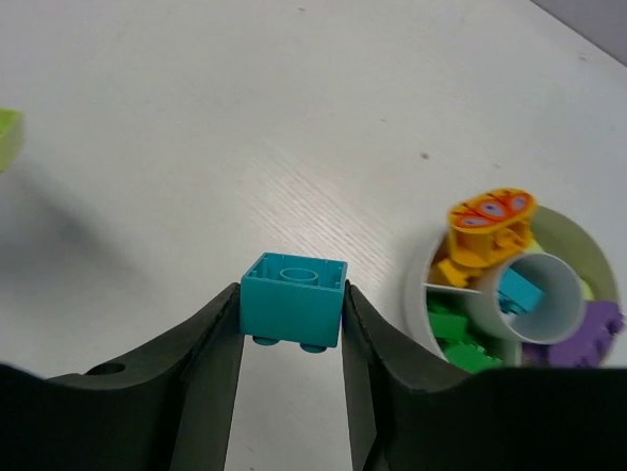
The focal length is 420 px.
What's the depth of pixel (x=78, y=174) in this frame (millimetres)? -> 417 mm.
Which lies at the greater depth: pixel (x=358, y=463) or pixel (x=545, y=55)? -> Pixel (x=545, y=55).
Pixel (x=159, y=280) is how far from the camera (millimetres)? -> 398 mm.
